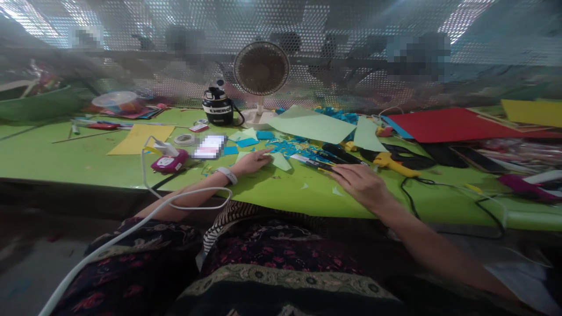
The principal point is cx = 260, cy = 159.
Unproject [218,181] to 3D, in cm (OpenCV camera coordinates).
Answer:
(-9.3, 6.6, 30.6)

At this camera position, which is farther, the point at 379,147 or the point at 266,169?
the point at 379,147

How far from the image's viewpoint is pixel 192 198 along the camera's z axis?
28.3 cm

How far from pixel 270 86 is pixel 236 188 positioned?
49.9 centimetres

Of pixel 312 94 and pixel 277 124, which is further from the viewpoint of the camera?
pixel 312 94

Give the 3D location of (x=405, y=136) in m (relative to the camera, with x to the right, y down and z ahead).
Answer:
(0.581, -0.124, 0.542)

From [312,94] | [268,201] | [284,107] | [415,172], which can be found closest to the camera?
[268,201]

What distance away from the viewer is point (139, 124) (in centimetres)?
58.2

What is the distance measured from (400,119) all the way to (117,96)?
1270 millimetres

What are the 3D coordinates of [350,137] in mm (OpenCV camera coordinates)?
(342, -110, 516)

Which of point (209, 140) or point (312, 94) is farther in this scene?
point (312, 94)

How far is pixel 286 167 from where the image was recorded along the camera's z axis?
38.8cm

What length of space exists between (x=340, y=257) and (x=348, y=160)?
309mm

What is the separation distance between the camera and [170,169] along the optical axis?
37.4 cm

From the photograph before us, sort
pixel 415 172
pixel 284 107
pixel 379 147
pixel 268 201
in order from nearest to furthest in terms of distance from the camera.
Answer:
1. pixel 268 201
2. pixel 415 172
3. pixel 379 147
4. pixel 284 107

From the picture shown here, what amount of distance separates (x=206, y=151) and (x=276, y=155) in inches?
9.41

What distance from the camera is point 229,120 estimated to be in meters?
0.582

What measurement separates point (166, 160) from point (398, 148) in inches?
30.55

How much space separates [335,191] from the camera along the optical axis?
0.341 metres

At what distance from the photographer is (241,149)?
47.6 cm

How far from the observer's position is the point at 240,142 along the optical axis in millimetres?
509

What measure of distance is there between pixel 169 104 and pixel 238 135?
0.531 metres

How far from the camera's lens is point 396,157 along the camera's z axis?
0.461 metres
